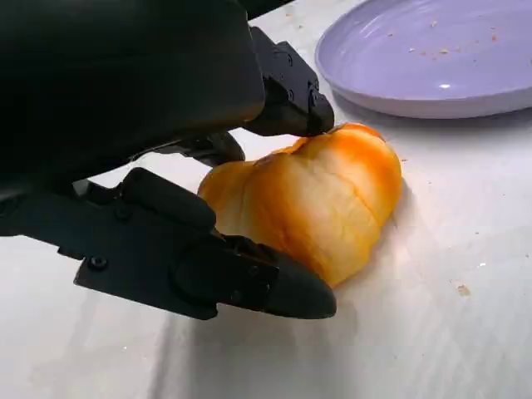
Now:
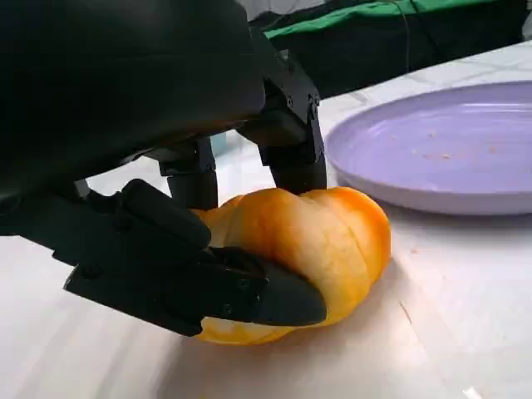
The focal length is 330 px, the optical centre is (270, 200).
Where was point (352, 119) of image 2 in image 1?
[343, 20]
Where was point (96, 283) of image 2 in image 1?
on the gripper
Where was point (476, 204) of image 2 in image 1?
[469, 110]
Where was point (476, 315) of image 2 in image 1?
[462, 220]
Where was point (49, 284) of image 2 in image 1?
hidden
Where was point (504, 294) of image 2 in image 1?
[490, 197]
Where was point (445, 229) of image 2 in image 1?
[438, 136]
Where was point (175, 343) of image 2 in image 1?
hidden
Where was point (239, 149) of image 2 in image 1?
hidden
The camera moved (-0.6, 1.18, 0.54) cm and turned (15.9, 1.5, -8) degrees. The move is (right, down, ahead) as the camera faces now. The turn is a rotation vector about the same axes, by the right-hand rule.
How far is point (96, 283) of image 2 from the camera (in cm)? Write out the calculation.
Same point in image 1: it moves with the camera, so can't triangulate
Estimated depth ≈ 7.8 cm
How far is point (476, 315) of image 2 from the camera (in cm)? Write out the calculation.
Same point in image 1: (462, 220)
Lens distortion: small
Without the rotation = (462, 220) rotated by (-15.9, -1.5, 8) degrees = (452, 343)
Parallax in y = 343 − 315 = 28 px
Pixels from centre = 343 − 200 = 143 px
Depth = (focal length × move down − pixels from centre × move ahead) ÷ parallax = (330 × 1.18 − 143 × 0.54) ÷ 28 = (389.4 − 77.22) ÷ 28 = 312.18 ÷ 28 = 11.1 cm
